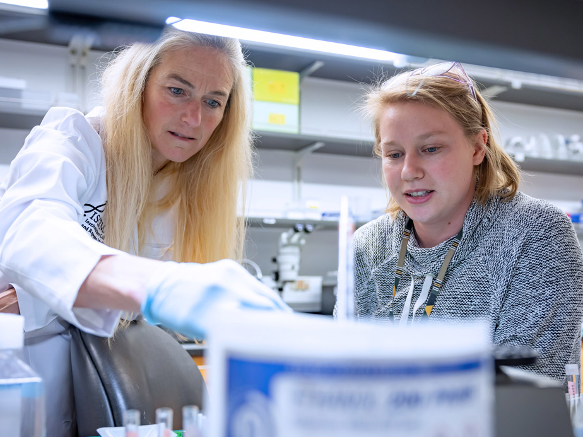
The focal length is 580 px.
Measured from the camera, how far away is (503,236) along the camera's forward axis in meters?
1.25

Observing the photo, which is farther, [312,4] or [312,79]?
[312,79]

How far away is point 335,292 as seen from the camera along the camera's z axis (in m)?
2.98

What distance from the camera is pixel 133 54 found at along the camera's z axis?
1181 mm

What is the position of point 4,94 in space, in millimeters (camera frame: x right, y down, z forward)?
(-1231, -532, 2485)

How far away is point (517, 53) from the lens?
1.35 feet

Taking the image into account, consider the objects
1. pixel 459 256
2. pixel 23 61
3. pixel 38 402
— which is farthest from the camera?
pixel 23 61

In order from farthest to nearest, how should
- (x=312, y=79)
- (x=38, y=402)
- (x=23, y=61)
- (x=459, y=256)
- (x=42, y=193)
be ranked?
(x=312, y=79) → (x=23, y=61) → (x=459, y=256) → (x=42, y=193) → (x=38, y=402)

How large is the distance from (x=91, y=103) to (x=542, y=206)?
1178 mm

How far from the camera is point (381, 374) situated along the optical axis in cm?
26

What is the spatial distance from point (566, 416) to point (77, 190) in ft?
2.33

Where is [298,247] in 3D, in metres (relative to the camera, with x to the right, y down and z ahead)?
(0.04, 0.16, 3.12)

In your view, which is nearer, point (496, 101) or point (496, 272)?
point (496, 272)

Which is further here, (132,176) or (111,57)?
(111,57)

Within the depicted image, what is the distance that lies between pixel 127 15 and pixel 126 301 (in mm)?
247

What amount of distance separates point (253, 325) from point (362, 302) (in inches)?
45.8

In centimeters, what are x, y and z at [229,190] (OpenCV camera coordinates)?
(-14, -7, 135)

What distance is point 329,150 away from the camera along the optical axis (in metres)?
3.34

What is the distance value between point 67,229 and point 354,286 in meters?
0.93

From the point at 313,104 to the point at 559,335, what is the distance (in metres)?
2.52

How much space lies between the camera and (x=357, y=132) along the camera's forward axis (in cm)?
344

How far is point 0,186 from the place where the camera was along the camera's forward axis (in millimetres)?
1055

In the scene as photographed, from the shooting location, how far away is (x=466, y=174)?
1328 mm
